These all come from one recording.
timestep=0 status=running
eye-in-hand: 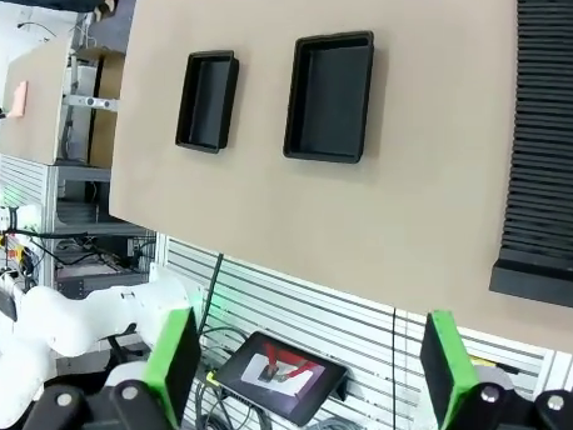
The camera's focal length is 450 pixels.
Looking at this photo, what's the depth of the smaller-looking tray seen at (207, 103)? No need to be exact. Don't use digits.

Eight hundred fifty-six millimetres

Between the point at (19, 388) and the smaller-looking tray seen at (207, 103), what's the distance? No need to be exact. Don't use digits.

Seven hundred twenty millimetres

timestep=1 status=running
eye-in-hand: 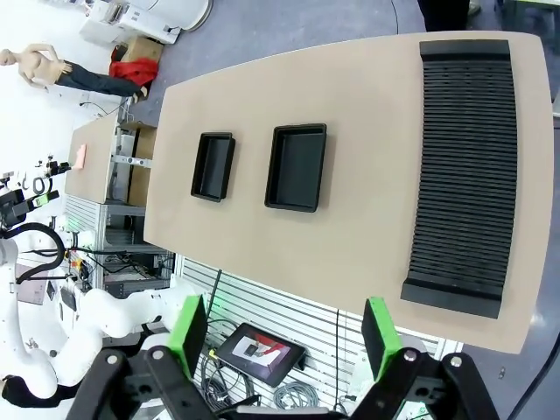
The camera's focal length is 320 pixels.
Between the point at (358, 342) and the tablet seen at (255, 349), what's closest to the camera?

The point at (358, 342)

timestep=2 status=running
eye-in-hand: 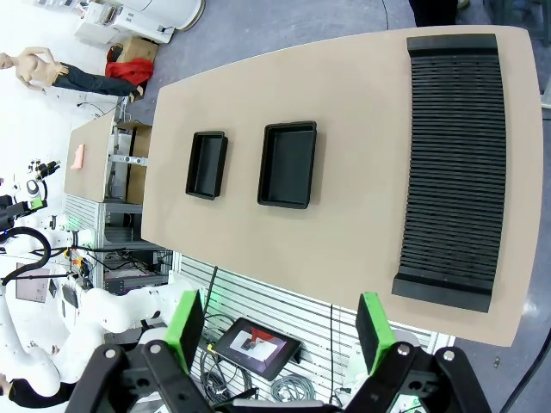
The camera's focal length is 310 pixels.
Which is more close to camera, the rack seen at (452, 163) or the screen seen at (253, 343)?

The rack

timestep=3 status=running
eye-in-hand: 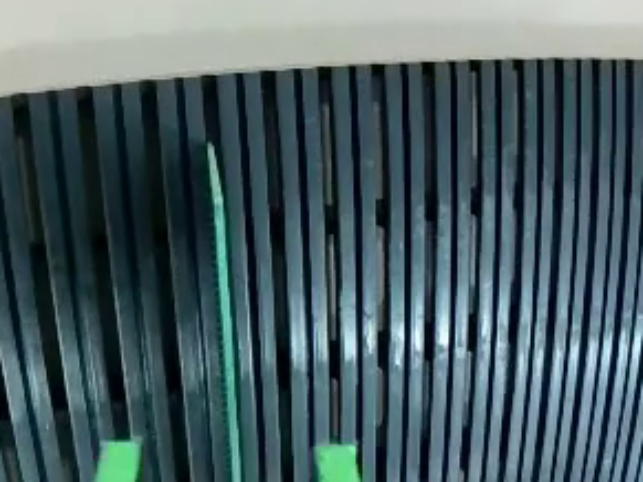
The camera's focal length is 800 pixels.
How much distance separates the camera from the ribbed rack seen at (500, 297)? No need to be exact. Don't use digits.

Two hundred forty-six millimetres

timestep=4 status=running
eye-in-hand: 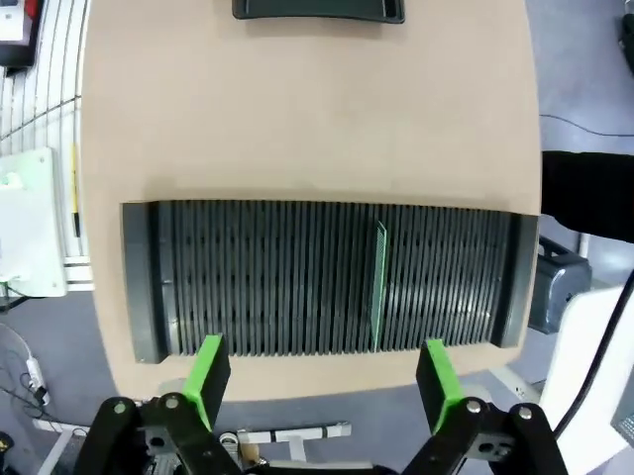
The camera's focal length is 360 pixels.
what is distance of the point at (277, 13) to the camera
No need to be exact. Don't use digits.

Three hundred twenty-seven millimetres

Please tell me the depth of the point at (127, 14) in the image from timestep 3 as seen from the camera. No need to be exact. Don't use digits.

Two hundred five millimetres

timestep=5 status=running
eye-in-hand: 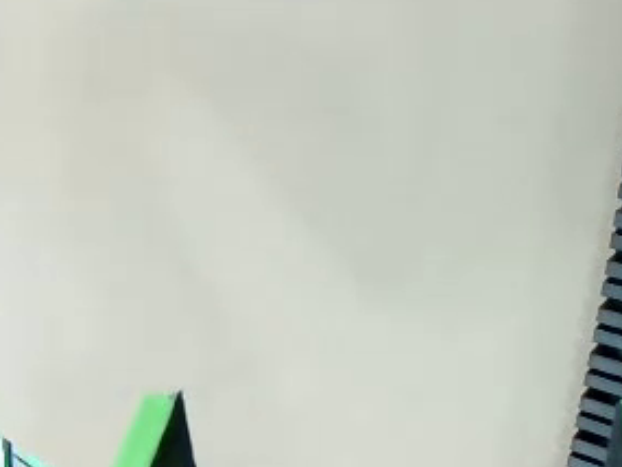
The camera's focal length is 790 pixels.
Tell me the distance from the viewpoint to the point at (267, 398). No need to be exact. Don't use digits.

Three hundred seventy-one millimetres

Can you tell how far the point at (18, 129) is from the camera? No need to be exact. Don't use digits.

Four hundred seventy-three millimetres

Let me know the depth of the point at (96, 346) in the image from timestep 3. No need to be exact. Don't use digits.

One hundred ninety-eight millimetres

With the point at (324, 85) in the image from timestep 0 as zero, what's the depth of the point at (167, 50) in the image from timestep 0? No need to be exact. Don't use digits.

Two hundred seventy-eight millimetres

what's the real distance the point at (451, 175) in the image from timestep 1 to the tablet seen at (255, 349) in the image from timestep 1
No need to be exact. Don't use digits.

Six hundred ninety-four millimetres

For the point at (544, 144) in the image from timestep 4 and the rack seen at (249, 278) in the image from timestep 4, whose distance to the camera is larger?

The point at (544, 144) in the image from timestep 4

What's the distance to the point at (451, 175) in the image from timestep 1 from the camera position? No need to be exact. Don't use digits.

Four hundred eighty-six millimetres

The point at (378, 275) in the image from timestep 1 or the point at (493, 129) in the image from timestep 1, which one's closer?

The point at (493, 129) in the image from timestep 1

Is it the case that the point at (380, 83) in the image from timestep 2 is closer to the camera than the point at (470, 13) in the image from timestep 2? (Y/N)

Y

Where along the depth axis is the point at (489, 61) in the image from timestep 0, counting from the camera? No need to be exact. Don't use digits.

Five hundred eight millimetres

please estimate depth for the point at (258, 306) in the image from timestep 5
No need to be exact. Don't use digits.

Three hundred sixty-three millimetres

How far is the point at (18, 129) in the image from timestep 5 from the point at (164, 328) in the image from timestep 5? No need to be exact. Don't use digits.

One hundred seventy millimetres

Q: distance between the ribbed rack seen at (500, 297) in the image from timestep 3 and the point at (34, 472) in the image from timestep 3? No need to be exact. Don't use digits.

One hundred forty-nine millimetres

